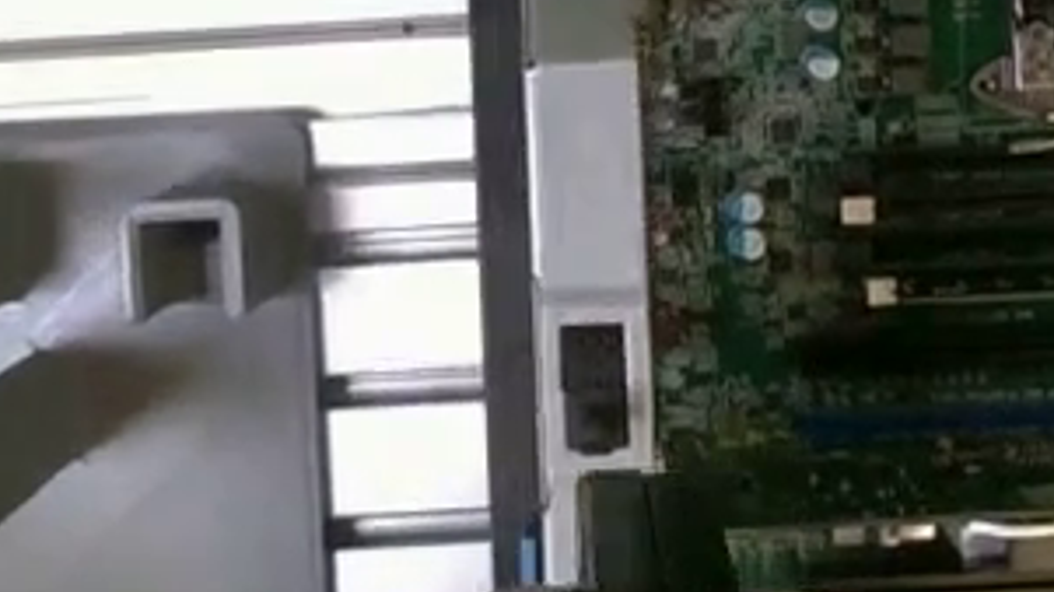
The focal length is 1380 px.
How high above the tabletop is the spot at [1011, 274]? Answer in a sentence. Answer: Measured up from the tabletop, the spot at [1011, 274] is at 2.1 cm.
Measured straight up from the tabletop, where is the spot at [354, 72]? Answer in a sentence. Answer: The spot at [354, 72] is 0.0 cm above the tabletop.
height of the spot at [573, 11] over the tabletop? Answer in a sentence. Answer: The spot at [573, 11] is 15.6 cm above the tabletop.
